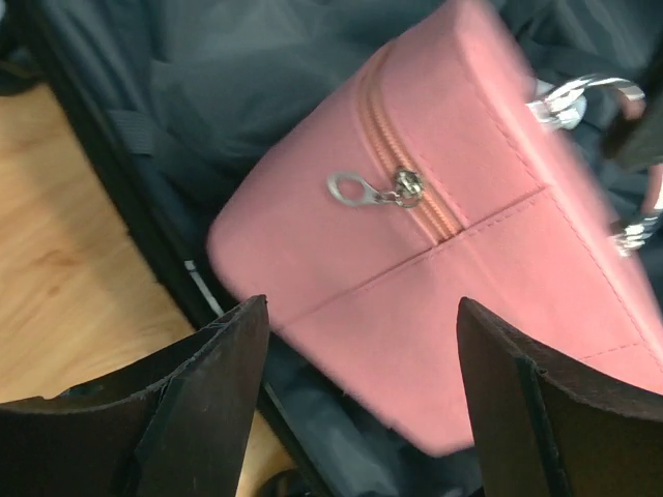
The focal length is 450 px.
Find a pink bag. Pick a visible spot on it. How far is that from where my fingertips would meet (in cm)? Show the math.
Where the fingertips would meet: at (361, 306), depth ≈ 14.9 cm
Pink bag: at (478, 222), depth ≈ 16.2 cm
Forward = object depth - fingertip depth = 16.2 - 14.9 = 1.3 cm
Right of the fingertips ≈ 4.2 cm
Down from the fingertips ≈ -2.9 cm
Straight-line distance = sqrt(forward^2 + right^2 + down^2) = sqrt(1.3^2 + 4.2^2 + (-2.9)^2) = 5.3 cm
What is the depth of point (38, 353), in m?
0.29
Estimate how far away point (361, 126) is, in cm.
15.8
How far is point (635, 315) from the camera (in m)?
0.18
